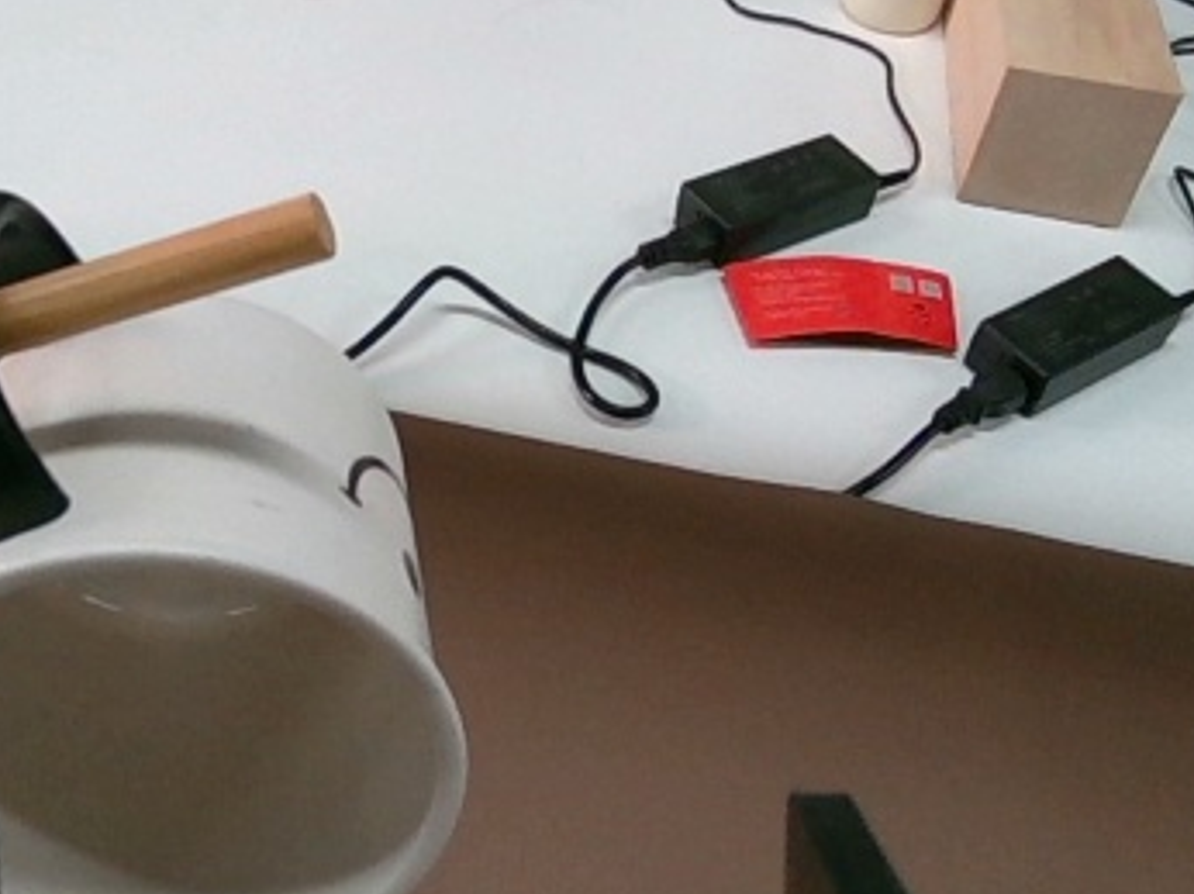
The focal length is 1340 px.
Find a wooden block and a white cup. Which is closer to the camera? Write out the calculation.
Wooden block: pixel (1068, 88), depth ≈ 71.1 cm
White cup: pixel (184, 688), depth ≈ 26.1 cm
Compare the depths: 26.1 < 71.1
Closer: white cup
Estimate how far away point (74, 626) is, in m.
0.26
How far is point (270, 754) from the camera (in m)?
0.25
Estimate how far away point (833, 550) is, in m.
0.57
